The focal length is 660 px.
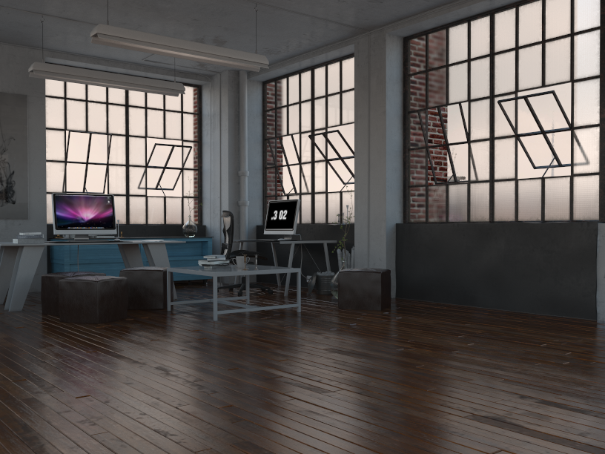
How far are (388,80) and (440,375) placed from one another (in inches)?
194

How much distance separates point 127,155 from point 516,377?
759cm

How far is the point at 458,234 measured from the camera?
7.21 m

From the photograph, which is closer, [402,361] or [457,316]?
[402,361]

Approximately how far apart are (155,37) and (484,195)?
12.4 feet

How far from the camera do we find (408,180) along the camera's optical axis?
315 inches

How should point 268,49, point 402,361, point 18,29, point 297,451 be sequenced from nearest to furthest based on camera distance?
1. point 297,451
2. point 402,361
3. point 18,29
4. point 268,49

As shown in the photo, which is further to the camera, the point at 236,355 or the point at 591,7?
the point at 591,7

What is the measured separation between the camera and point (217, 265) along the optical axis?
6653 mm

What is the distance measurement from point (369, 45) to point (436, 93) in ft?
3.54

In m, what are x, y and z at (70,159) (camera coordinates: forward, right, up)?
(9.44, -3.31, 0.97)

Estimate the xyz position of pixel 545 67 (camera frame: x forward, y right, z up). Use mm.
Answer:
(6561, 2420, 1591)

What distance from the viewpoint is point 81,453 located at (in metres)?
2.47

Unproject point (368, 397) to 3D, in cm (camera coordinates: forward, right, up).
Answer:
(329, 33, -86)

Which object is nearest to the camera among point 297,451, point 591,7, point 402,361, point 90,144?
point 297,451

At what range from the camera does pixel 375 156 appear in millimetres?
8015

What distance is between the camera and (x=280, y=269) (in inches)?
254

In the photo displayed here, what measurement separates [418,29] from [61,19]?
414cm

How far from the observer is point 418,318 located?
6.13 m

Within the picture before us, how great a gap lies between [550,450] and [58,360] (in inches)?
120

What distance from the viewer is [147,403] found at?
318 centimetres

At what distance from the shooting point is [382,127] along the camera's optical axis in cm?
791

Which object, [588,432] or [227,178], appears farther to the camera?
[227,178]
